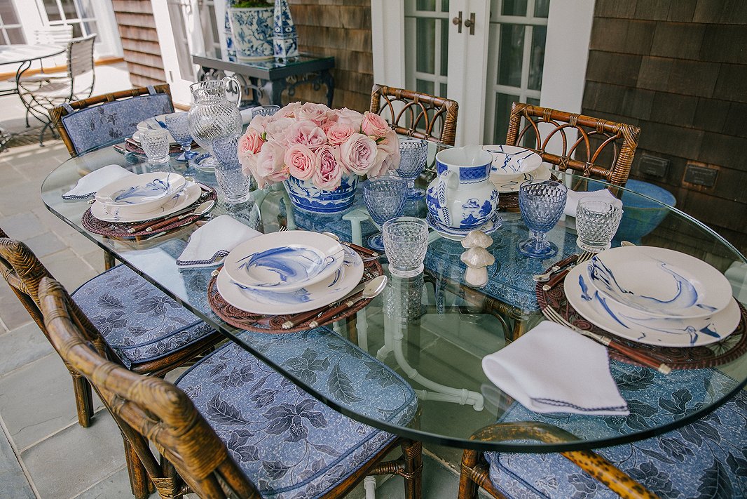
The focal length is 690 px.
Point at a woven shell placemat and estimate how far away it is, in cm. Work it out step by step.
Pixel: (278, 320)
Endpoints: (218, 316), (382, 272)
Size in the image = sqrt((382 - 218)**2 + (316 - 272)**2) = 170 px
Real size ~ 31.6 cm
Distance from the camera = focal length * real size / size in the image = 690 * 31.6 / 170 = 128.3 cm
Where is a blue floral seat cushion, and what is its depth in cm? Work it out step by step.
Pixel: (138, 316)
Endpoints: (80, 287), (193, 342)
Size in the image = sqrt((193 - 80)**2 + (342 - 287)**2) = 126 px
Real size ~ 31.0 cm
Distance from the camera = focal length * real size / size in the image = 690 * 31.0 / 126 = 169.8 cm
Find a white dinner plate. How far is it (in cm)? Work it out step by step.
Pixel: (647, 325)
Endpoints: (567, 300), (726, 336)
Size in the image = sqrt((726 - 567)**2 + (336 - 300)**2) = 163 px
Real size ~ 27.9 cm
Distance from the camera = focal length * real size / size in the image = 690 * 27.9 / 163 = 118.1 cm
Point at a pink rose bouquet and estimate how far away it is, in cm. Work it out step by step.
Pixel: (317, 146)
Endpoints: (238, 147), (398, 143)
Size in the image = sqrt((398 - 238)**2 + (147 - 143)**2) = 160 px
Real size ~ 36.1 cm
Distance from the camera = focal length * real size / size in the image = 690 * 36.1 / 160 = 155.7 cm
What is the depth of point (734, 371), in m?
1.132
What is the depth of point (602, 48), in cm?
237.2
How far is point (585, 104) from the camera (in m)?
2.502
